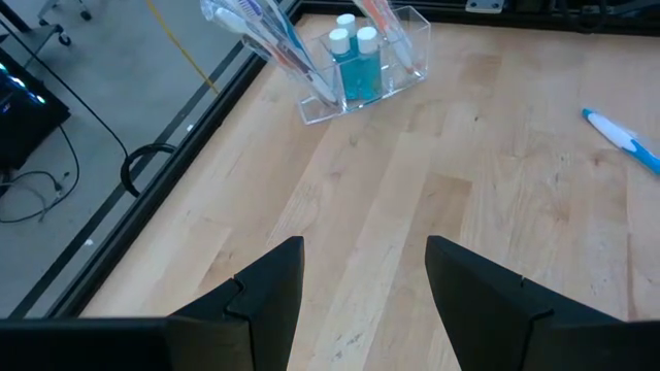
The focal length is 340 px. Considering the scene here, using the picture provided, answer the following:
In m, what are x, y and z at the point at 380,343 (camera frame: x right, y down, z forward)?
(0.042, 0.136, 0.292)

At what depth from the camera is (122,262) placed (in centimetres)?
38.3

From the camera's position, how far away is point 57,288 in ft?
4.559

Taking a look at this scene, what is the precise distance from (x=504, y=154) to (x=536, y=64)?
161mm

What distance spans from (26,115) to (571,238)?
256.2 cm

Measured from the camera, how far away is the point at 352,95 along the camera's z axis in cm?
43.8

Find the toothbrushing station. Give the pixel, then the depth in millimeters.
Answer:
(361, 56), 393 millimeters

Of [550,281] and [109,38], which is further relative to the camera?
[109,38]

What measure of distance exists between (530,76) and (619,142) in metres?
0.133

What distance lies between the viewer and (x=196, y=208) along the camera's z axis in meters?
0.407

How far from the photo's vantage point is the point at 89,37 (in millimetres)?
2621

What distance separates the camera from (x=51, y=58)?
99.79 inches

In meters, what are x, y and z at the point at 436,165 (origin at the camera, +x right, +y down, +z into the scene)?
(0.119, -0.027, 0.381)

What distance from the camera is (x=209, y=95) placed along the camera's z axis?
1944mm

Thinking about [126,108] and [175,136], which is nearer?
[175,136]

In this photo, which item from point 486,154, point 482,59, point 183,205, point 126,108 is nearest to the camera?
point 486,154

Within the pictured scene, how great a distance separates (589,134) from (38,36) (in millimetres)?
3457

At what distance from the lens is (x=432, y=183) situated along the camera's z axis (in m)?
0.369
